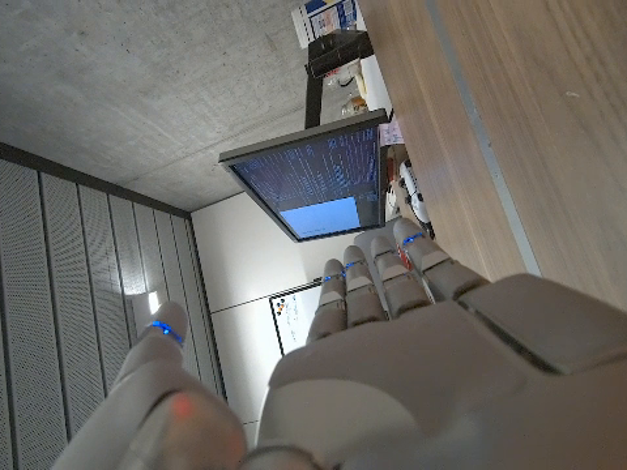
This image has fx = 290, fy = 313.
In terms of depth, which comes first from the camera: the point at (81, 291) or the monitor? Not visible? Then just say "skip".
the monitor
